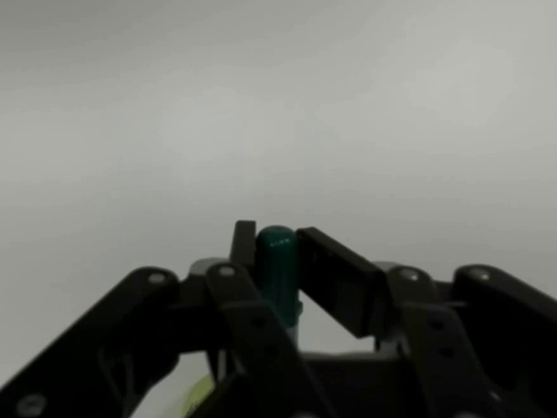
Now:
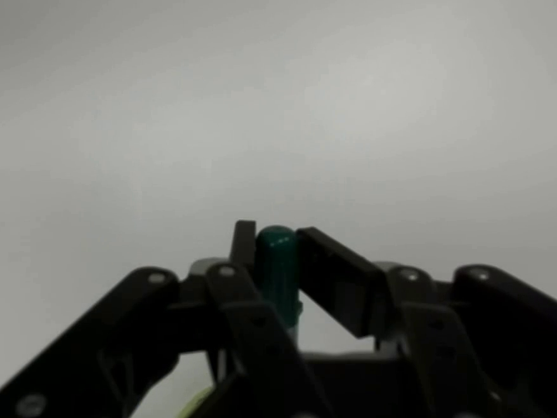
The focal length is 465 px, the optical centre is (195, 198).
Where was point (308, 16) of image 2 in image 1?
[384, 17]
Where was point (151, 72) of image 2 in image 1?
[217, 56]
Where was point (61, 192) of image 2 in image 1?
[116, 163]
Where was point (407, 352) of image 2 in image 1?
on the gripper
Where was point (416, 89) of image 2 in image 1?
[482, 108]
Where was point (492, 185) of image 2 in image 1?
[540, 218]
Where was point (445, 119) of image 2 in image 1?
[506, 143]
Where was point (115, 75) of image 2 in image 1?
[182, 55]
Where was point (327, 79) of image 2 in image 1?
[391, 86]
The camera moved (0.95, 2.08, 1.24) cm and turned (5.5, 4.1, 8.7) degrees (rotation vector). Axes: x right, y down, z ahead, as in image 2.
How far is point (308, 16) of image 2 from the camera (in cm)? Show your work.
Match in image 1: (384, 17)
Lens distortion: small
Corrected for the turn = (384, 17) rotated by (-5.5, -4.1, -8.7) degrees = (316, 48)
Parallax in y = 48 − 16 = 32 px
Pixels from centre = 48 − 198 = -150 px
Depth = (focal length × move down − pixels from centre × move ahead) / parallax = (465 × 2.08 − (-150) × 1.24) / 32 = (967.2 − (-186)) / 32 = 1153.2 / 32 = 36.0 cm
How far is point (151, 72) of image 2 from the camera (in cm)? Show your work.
Match in image 1: (217, 56)
Lens distortion: small
Corrected for the turn = (217, 56) rotated by (-5.5, -4.1, -8.7) degrees = (166, 104)
Parallax in y = 104 − 72 = 32 px
Pixels from centre = 104 − 198 = -94 px
Depth = (focal length × move down − pixels from centre × move ahead) / parallax = (465 × 2.08 − (-94) × 1.24) / 32 = (967.2 − (-116.56)) / 32 = 1083.76 / 32 = 33.9 cm
